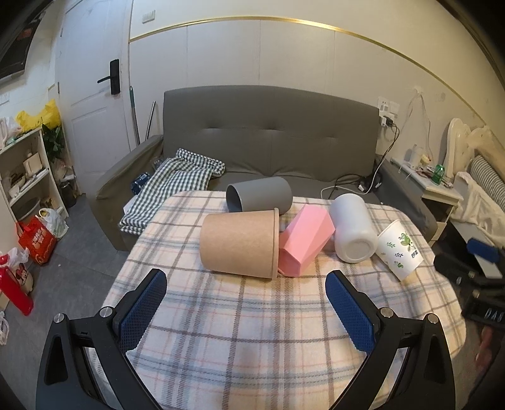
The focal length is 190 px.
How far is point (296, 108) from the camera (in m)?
0.798
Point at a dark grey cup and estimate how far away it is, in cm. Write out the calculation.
Location: (259, 194)
Edge pixels: (225, 195), (292, 195)
Size in pixels = 292 − 225 = 67 px
True size ≈ 11.6 cm
Distance = focal length × true size / size in pixels = 190 × 11.6 / 67 = 32.9 cm
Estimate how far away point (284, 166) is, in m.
0.941
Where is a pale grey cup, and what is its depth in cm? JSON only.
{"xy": [353, 232], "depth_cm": 23.7}
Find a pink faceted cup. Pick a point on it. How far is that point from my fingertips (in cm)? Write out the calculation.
Where the fingertips would meet: at (245, 266), depth ≈ 13.1 cm
Pink faceted cup: at (305, 246), depth ≈ 23.0 cm
Ahead = object depth − fingertip depth = 23.0 − 13.1 = 9.9 cm
Right of the fingertips ≈ 7.4 cm
Down from the fingertips ≈ 0.3 cm
Straight-line distance = √(ahead² + right² + down²) = √(9.9² + 7.4² + 0.3²) = 12.4 cm
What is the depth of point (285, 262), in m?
0.234
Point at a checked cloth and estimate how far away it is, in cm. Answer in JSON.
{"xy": [170, 186], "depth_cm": 73.8}
